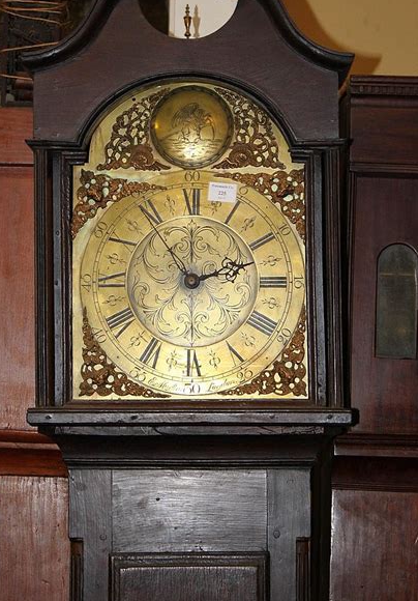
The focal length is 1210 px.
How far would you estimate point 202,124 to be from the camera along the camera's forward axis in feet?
9.51

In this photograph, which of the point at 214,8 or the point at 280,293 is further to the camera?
the point at 214,8

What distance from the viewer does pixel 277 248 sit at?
2862mm

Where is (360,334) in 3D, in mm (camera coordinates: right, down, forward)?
(395, 88, 3143)

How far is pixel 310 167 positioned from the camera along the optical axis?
2.87 meters

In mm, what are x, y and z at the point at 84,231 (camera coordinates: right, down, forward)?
(-296, -164, 2865)

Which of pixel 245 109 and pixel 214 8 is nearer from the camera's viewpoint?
pixel 245 109

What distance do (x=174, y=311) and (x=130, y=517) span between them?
496 millimetres

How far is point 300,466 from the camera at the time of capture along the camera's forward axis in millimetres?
2851

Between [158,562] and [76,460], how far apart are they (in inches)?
12.1

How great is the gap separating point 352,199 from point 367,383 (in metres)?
0.48

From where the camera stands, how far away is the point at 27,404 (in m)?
3.41

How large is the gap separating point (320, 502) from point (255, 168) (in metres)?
0.82

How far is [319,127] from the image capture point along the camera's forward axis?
2.85 m

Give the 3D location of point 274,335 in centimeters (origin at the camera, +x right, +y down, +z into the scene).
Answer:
(15, 8, 283)

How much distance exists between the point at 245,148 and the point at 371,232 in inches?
18.6

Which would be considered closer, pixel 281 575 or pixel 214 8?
pixel 281 575

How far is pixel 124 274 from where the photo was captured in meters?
2.86

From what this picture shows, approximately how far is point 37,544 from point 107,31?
57.1 inches

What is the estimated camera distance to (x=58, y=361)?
9.25ft

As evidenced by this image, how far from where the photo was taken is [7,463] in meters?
3.43
